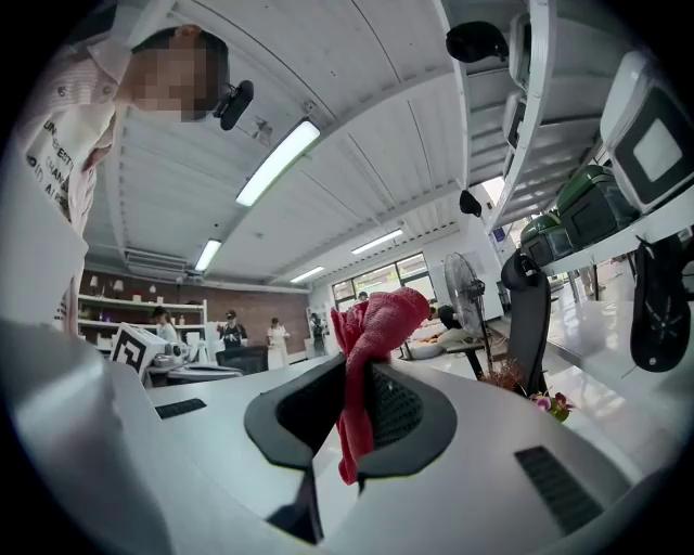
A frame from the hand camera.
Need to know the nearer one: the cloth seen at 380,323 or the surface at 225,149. The cloth seen at 380,323.
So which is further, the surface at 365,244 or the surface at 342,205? The surface at 365,244.
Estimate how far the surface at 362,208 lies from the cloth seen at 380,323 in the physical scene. Around 305 centimeters.
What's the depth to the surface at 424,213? Around 335 centimeters.
